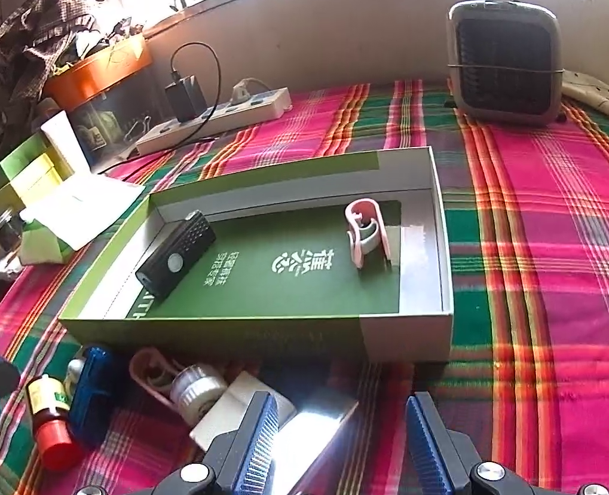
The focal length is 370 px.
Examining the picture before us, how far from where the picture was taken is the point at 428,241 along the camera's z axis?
0.22 m

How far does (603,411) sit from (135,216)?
13.66 inches

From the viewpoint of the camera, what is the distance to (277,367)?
0.18m

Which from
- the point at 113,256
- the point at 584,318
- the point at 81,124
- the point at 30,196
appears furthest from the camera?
the point at 81,124

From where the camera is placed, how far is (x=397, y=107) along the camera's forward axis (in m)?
0.42

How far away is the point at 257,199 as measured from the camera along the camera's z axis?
296mm

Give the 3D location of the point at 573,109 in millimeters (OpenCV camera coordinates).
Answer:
(323, -190, 346)

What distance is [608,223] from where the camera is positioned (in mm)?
190

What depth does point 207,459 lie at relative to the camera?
0.08m

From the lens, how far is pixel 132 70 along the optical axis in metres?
0.63

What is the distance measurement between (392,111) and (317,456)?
0.40 metres

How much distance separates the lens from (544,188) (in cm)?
23.4

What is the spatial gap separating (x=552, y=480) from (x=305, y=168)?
0.25 meters

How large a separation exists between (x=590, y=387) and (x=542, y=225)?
0.390 feet

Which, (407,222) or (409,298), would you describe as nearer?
(409,298)

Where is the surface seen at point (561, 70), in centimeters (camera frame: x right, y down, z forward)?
(24.1, -18.9, 26.6)

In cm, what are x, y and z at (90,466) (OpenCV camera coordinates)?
(-12.7, 11.7, 15.6)

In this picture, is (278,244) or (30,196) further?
(30,196)

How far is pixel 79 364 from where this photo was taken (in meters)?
0.19

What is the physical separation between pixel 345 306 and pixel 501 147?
0.22 meters

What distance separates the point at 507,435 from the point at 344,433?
70 mm

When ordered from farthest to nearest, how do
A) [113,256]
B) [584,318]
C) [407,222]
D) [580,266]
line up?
[113,256], [407,222], [580,266], [584,318]

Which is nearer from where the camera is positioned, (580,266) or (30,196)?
(580,266)
